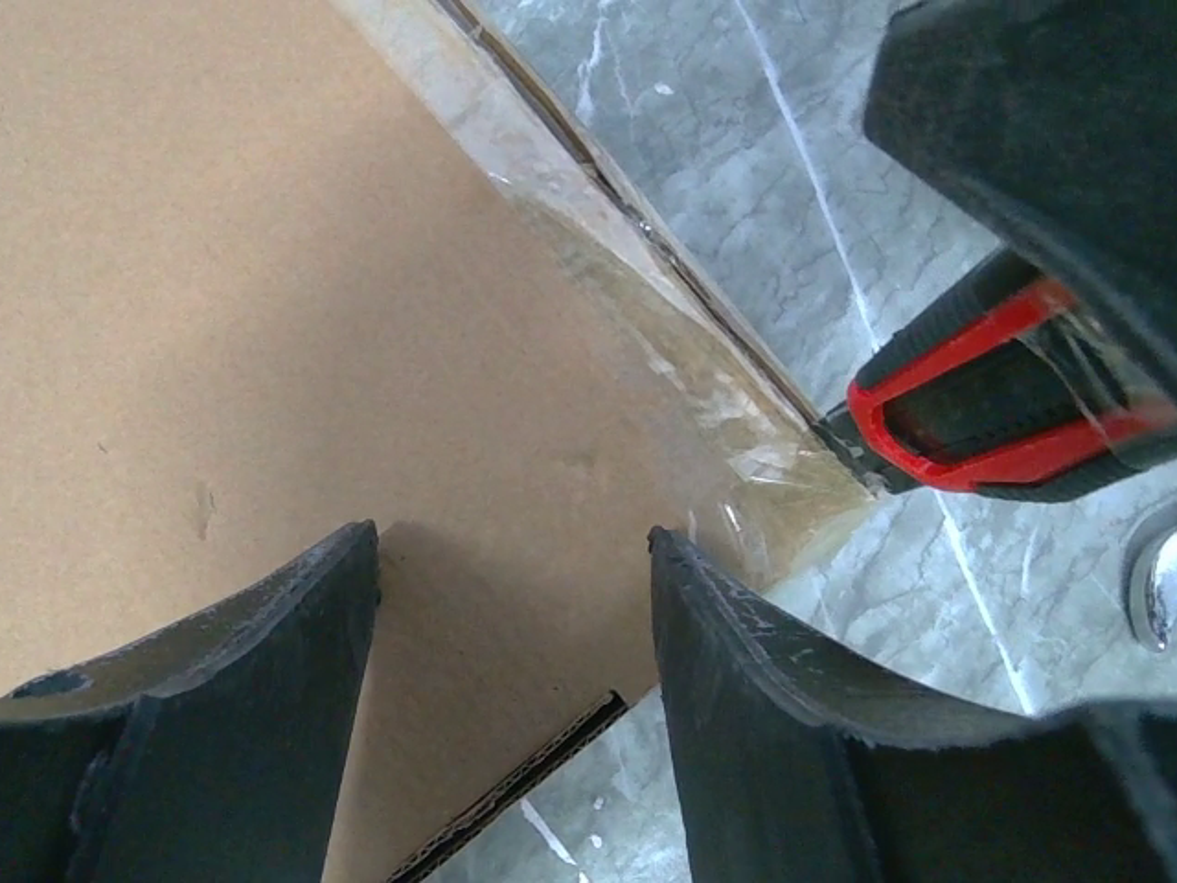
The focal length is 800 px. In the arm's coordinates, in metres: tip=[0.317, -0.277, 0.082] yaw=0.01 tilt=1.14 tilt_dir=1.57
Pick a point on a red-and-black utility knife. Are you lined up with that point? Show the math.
Red-and-black utility knife: pixel (1003, 405)
Where the gripper would land if it went straight down: (512, 544)
Gap right in the picture: about 0.070 m
Gap up in the picture: about 0.013 m
Picture right, in the arm's axes = (cos(yaw), sin(yaw)) = (cos(0.01), sin(0.01)) = (1.000, 0.010)
Picture up, in the arm's axes = (-sin(yaw), cos(yaw)) = (-0.010, 1.000)
Move = gap right * picture right + gap up * picture up = 0.070 * (1.000, 0.010) + 0.013 * (-0.010, 1.000) = (0.070, 0.014) m
New position = tip + move = (0.317, -0.277) + (0.070, 0.014) = (0.387, -0.263) m
Length of the move = sqrt(0.070^2 + 0.014^2) = 0.071 m
Lined up (within 0.02 m)? 0.071 >= 0.02, so no
